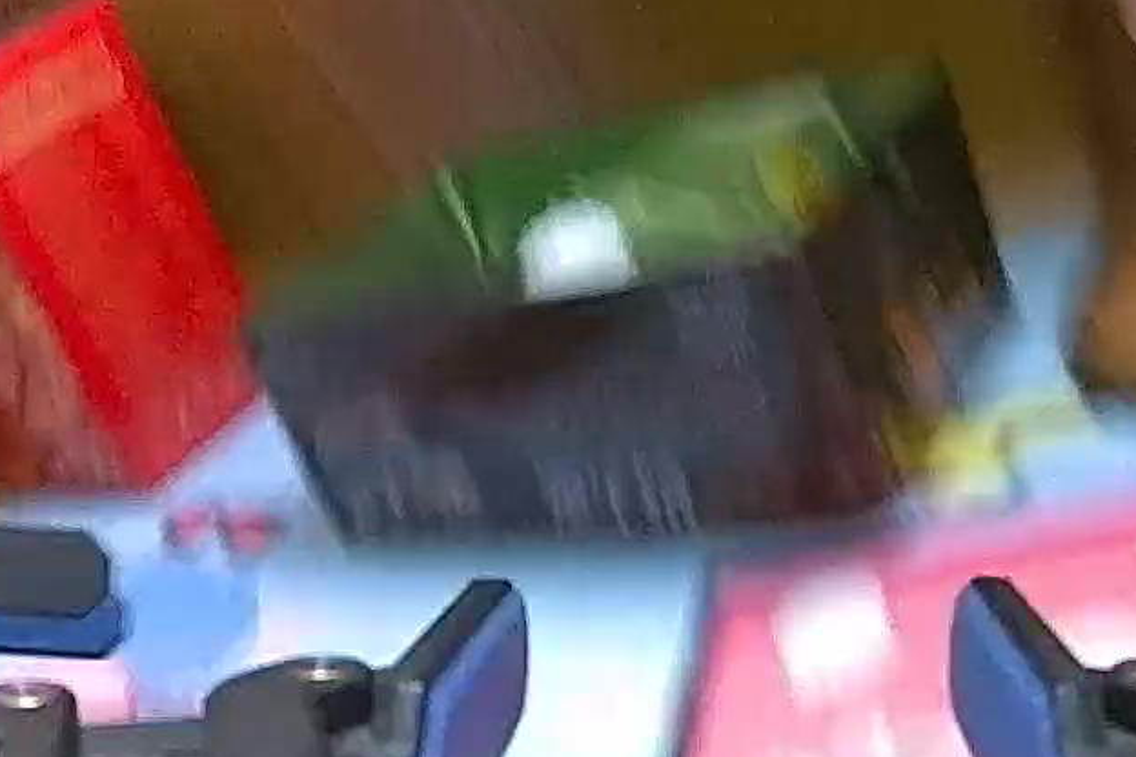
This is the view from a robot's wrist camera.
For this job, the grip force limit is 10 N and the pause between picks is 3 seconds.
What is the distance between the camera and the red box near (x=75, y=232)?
~0.515 meters
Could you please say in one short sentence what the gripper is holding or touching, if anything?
The gripper's fingers are apart and it doesn't appear to be holding anything.
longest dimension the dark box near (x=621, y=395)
~0.236 meters
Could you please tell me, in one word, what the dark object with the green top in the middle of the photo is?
Box
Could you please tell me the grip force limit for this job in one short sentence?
The grip force limit is 10 N.
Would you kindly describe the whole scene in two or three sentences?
The view is blurry, with a dark box with a green top in the middle and a bright red box-like object on the left. Below them are light blue and pink areas with white patches, and the background is brownish. Blue and black gripper fingers are visible along the bottom edge.
